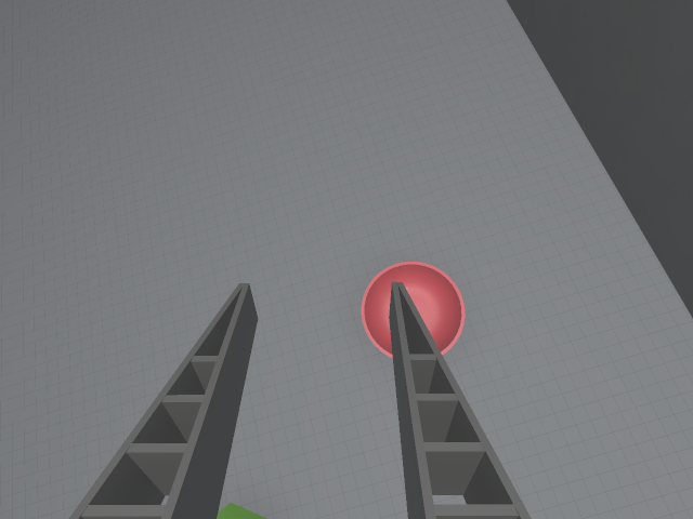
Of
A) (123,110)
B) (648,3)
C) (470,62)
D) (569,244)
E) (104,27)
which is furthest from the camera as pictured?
(648,3)

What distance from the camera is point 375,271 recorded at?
0.393 m

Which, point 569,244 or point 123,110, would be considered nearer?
point 569,244

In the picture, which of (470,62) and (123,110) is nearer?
(470,62)

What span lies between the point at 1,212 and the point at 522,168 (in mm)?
623

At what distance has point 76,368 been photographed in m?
0.404

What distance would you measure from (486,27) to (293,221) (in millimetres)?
335

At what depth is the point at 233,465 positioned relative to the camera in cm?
35.6

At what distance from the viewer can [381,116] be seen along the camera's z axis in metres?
0.447

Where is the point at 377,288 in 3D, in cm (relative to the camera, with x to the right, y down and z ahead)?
(3.0, 2.8, 37.2)

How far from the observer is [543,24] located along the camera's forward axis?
2.764ft

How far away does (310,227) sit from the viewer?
41.7 cm

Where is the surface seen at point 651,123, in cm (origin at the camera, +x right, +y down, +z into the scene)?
(51.9, -23.1, 64.9)

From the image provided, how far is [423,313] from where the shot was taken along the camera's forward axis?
0.371 m

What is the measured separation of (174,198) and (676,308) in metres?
0.527

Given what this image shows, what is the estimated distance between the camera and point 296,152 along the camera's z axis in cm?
44.7

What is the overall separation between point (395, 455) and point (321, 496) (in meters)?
0.076
